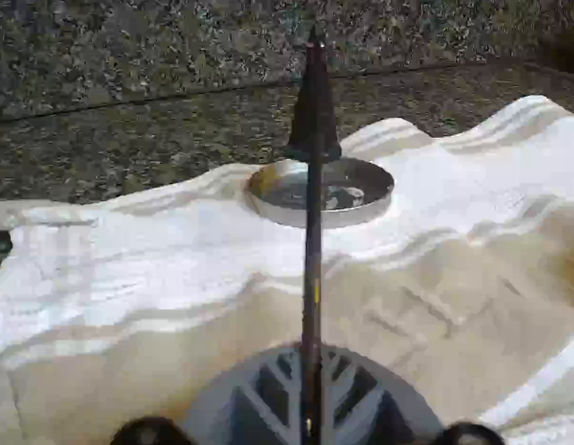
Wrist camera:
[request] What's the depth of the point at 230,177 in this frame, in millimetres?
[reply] Approximately 288 mm
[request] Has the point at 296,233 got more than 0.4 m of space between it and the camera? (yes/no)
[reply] No
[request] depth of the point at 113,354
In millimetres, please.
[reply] Approximately 161 mm
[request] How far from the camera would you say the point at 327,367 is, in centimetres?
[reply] Approximately 10.8 cm
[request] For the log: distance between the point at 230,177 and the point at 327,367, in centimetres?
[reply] Approximately 19.5 cm
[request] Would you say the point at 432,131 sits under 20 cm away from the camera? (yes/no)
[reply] No
